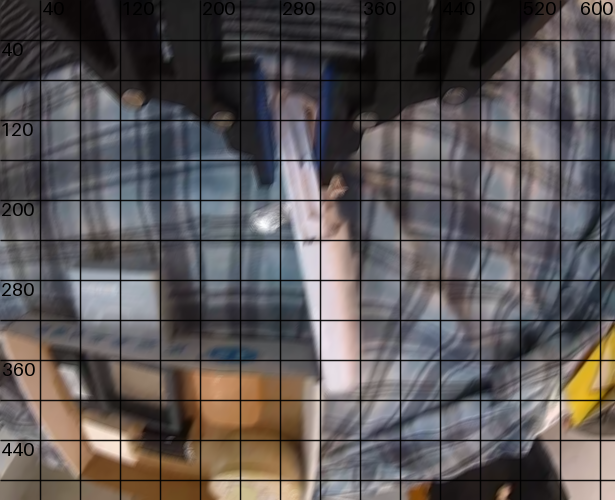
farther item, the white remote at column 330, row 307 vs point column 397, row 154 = Point column 397, row 154
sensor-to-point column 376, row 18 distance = 0.043 meters
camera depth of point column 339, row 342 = 0.124 meters
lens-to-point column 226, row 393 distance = 0.162 meters
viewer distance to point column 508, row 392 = 0.166 meters
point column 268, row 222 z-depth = 0.156 meters
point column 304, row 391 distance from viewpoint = 0.178 meters
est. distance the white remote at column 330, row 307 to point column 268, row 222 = 0.061 meters
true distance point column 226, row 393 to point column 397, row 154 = 0.174 meters
